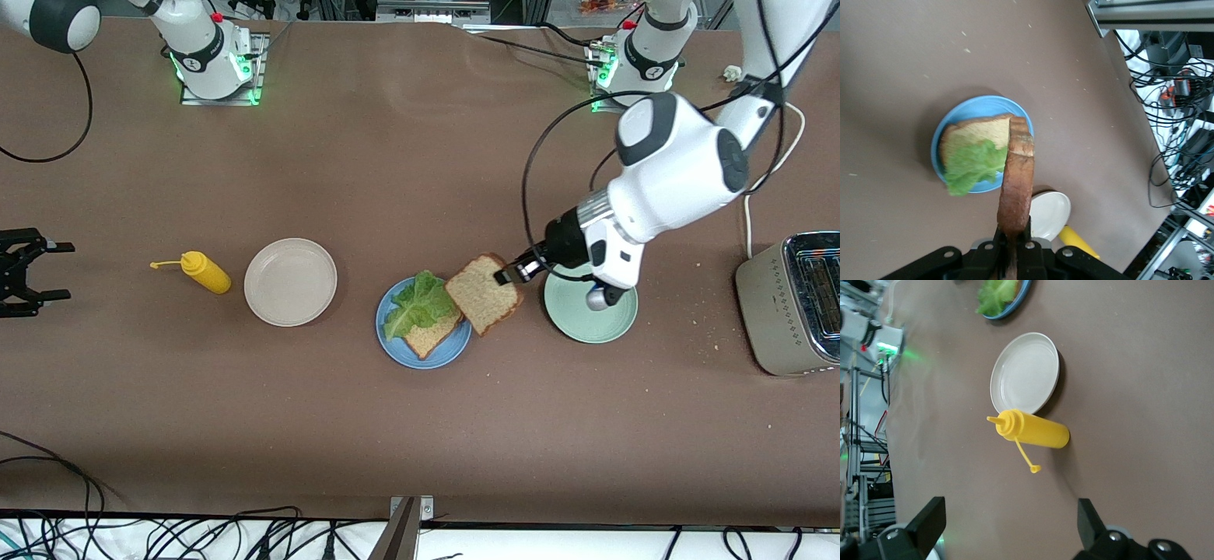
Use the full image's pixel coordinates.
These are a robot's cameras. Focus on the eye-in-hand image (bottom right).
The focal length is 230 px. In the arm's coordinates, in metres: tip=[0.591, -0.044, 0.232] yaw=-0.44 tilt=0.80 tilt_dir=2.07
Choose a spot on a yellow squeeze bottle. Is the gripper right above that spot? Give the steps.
Yellow squeeze bottle: pixel (1036, 430)
Going straight down, the gripper lands at: (1122, 496)
Offset right in the image ≈ -0.078 m
Offset up in the image ≈ 0.097 m
Image right, in the arm's axes = (cos(yaw), sin(yaw)) = (cos(-0.44), sin(-0.44)) = (0.905, -0.426)
Image up, in the arm's axes = (-sin(yaw), cos(yaw)) = (0.426, 0.905)
Move = offset right * image right + offset up * image up = -0.078 * (0.905, -0.426) + 0.097 * (0.426, 0.905) = (-0.029, 0.121) m
Goal = tip + move = (0.591, -0.044) + (-0.029, 0.121) = (0.562, 0.077) m
Distance to move = sqrt((-0.029)^2 + 0.121^2) = 0.124 m
Lined up (within 0.02 m)? 0.124 >= 0.02, so no
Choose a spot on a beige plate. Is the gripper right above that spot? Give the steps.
Beige plate: pixel (1026, 374)
Going straight down, the gripper lands at: (1122, 496)
Offset right in the image ≈ -0.169 m
Offset up in the image ≈ 0.265 m
Image right, in the arm's axes = (cos(yaw), sin(yaw)) = (cos(-0.44), sin(-0.44)) = (0.905, -0.426)
Image up, in the arm's axes = (-sin(yaw), cos(yaw)) = (0.426, 0.905)
Move = offset right * image right + offset up * image up = -0.169 * (0.905, -0.426) + 0.265 * (0.426, 0.905) = (-0.040, 0.312) m
Goal = tip + move = (0.591, -0.044) + (-0.040, 0.312) = (0.551, 0.268) m
Distance to move = sqrt((-0.040)^2 + 0.312^2) = 0.315 m
Lined up (within 0.02 m)? 0.315 >= 0.02, so no
